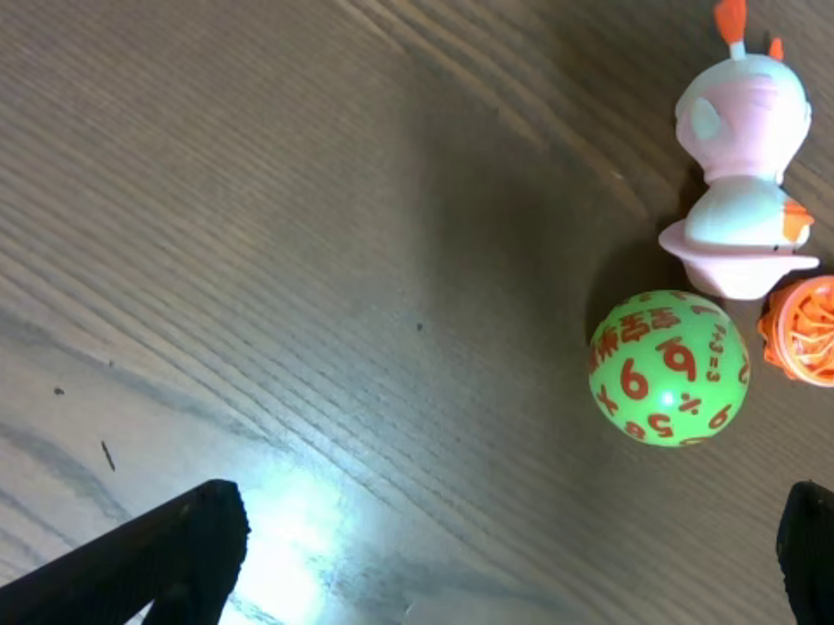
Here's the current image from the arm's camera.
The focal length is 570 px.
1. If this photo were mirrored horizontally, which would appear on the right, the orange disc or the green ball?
the green ball
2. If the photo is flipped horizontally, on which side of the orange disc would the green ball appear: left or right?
right
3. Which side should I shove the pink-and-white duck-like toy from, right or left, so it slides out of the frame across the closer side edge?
left
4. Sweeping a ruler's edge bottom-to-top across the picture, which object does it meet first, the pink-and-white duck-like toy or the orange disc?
the orange disc
